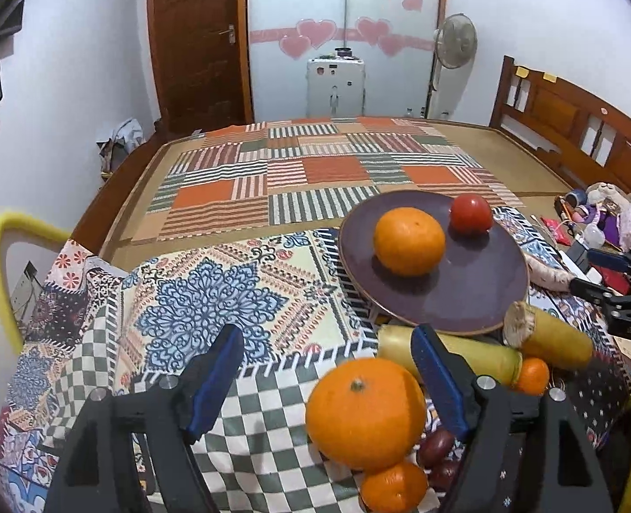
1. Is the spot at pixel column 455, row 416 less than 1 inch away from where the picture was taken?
No.
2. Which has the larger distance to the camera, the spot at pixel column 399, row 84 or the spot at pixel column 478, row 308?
spot at pixel column 399, row 84
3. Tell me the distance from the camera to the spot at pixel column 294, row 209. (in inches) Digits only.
25.2
